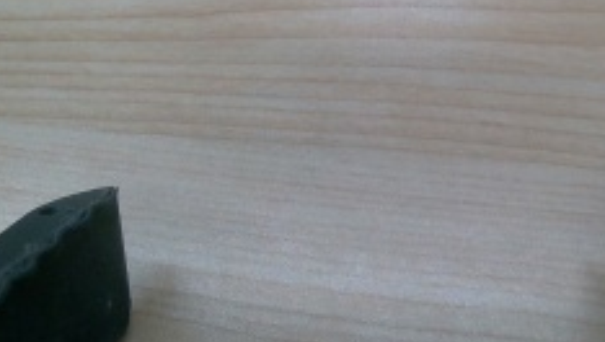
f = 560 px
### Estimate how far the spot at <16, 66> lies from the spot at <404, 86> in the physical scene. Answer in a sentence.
Between the spot at <404, 86> and the spot at <16, 66>, the distance is 85 millimetres.

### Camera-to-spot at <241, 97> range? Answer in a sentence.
From the lens, the spot at <241, 97> is about 122 millimetres away.

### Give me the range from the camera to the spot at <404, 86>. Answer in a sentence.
The spot at <404, 86> lies at roughly 122 millimetres from the camera.

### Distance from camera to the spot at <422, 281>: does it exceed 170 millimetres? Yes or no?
no

